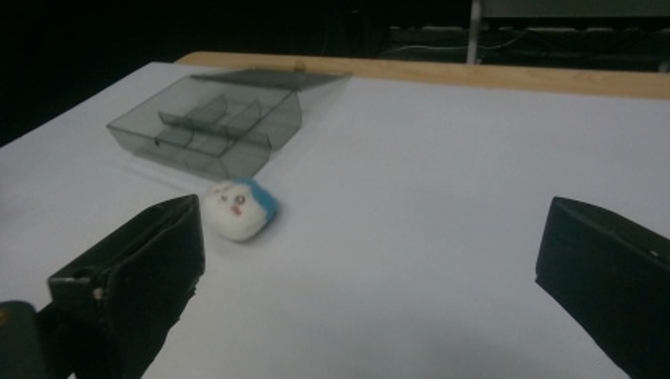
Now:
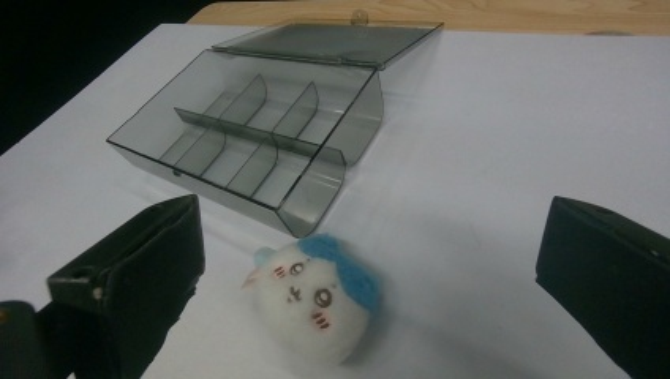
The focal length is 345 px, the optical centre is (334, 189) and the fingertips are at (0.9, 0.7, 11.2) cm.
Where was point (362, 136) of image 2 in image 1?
[285, 133]
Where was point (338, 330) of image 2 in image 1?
[246, 216]
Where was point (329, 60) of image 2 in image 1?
[268, 85]
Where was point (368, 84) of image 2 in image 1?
[289, 98]
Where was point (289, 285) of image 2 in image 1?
[221, 195]
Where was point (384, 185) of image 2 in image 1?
[294, 160]
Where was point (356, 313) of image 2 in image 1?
[258, 209]
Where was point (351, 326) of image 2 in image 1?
[254, 215]
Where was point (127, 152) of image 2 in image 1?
[122, 134]
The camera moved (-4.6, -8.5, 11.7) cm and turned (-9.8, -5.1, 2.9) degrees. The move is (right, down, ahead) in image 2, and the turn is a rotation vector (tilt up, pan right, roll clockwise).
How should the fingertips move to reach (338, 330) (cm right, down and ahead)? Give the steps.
In image 1: (246, 216)
Lens distortion: small
With the camera's turn undone = (246, 216) rotated by (9.8, 5.1, -2.9) degrees = (278, 160)
Parallax in y = 160 - 330 = -170 px
Pixels from centre = 160 - 189 = -29 px
Depth = (focal length * move down - pixels from centre * move ahead) / parallax = (345 * (-8.5) - (-29) * 11.7) / (-170) = (-2932.5 - (-339.3)) / (-170) = -2593.2 / (-170) = 15.3 cm
Right of the camera = (x - centre x) * depth / focal length = (338 - 334) * 15.3 / 345 = 0.2 cm
Down from the camera = (y - centre y) * depth / focal length = (330 - 189) * 15.3 / 345 = 6.3 cm
Offset = (right, down, depth) - fingertips = (0.2, 6.3, 15.3) - (0.9, 0.7, 11.2) = (-0.7, 5.6, 4.1) cm
Is that point where the fingertips would close? no
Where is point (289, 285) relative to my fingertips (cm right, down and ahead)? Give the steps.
In image 1: (221, 195)
Lens distortion: small
With the camera's turn undone = (221, 195) rotated by (9.8, 5.1, -2.9) degrees = (252, 141)
Parallax in y = 141 - 285 = -144 px
Pixels from centre = 141 - 189 = -48 px
Depth = (focal length * move down - pixels from centre * move ahead) / parallax = (345 * (-8.5) - (-48) * 11.7) / (-144) = (-2932.5 - (-561.6)) / (-144) = -2370.9 / (-144) = 16.5 cm
Right of the camera = (x - centre x) * depth / focal length = (289 - 334) * 16.5 / 345 = -2.2 cm
Down from the camera = (y - centre y) * depth / focal length = (285 - 189) * 16.5 / 345 = 4.6 cm
Offset = (right, down, depth) - fingertips = (-2.2, 4.6, 16.5) - (0.9, 0.7, 11.2) = (-3.1, 3.9, 5.3) cm
Is that point where the fingertips would close? no
